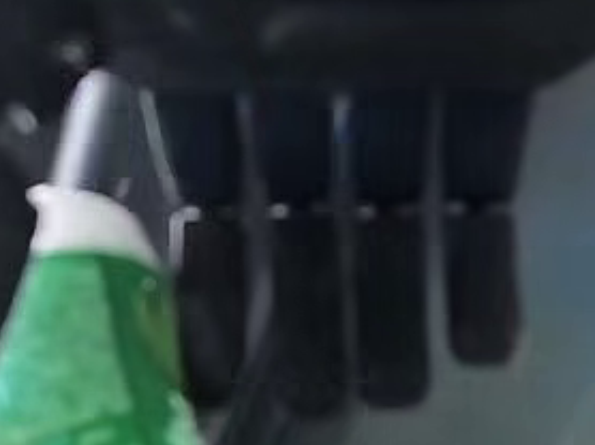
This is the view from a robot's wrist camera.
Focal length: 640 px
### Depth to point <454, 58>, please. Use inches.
About 2.7 in.

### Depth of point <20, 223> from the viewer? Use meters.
About 0.070 m from the camera.

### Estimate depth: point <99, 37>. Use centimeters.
Roughly 6.6 cm.

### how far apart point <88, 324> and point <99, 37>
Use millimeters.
Looks like 44 mm.

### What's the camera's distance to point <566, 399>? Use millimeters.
Around 398 mm.

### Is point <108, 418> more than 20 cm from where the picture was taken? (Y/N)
N.

